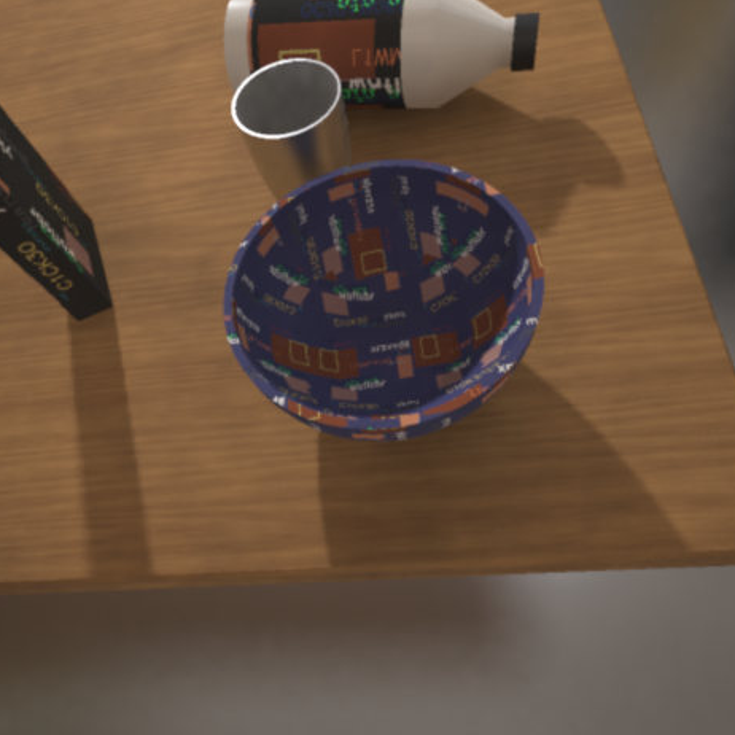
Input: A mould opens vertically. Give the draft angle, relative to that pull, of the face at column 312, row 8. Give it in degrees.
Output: ~76°
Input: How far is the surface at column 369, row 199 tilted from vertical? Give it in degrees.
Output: ~15°
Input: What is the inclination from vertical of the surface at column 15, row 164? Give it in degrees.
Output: ~0°
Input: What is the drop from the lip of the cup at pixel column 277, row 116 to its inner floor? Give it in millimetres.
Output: ~76 millimeters
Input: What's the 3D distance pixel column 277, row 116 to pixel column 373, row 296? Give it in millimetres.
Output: ~117 millimeters
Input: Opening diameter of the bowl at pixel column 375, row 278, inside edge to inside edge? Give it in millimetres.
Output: ~127 millimeters
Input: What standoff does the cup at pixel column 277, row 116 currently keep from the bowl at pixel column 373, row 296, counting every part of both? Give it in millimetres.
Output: ~20 millimeters
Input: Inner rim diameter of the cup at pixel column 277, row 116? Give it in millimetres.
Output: ~54 millimeters
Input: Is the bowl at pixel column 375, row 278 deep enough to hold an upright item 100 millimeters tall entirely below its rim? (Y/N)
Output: N
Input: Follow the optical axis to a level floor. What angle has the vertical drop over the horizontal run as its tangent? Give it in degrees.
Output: ~62°
